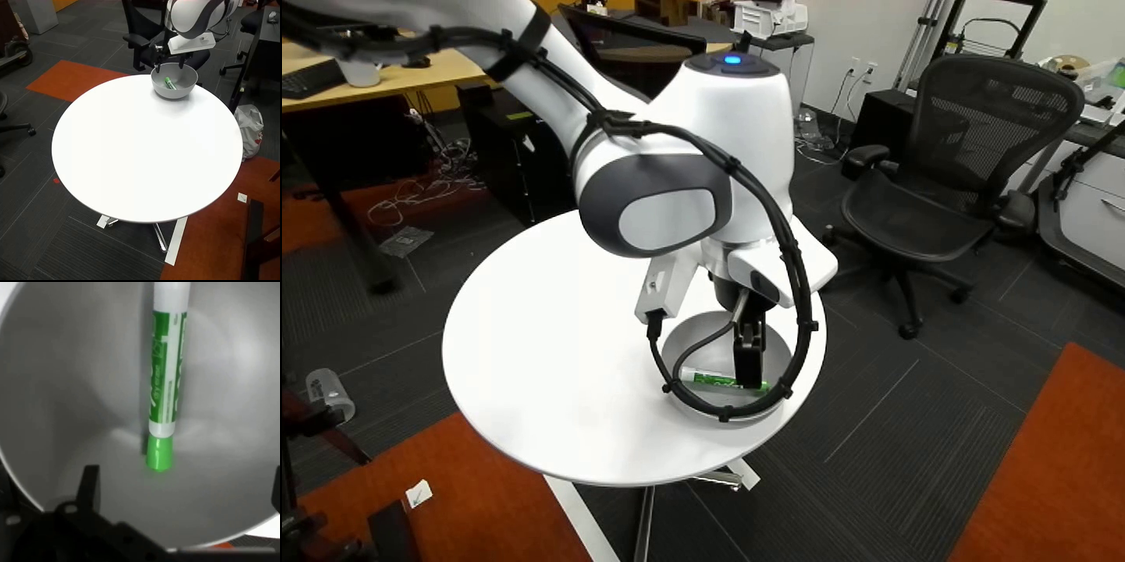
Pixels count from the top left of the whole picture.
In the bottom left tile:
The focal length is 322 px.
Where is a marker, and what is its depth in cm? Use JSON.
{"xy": [166, 375], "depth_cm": 18.3}
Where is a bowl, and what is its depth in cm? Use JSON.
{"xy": [263, 414], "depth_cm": 19.8}
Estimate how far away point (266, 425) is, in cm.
19.7
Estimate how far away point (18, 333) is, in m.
0.138
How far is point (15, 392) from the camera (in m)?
0.157
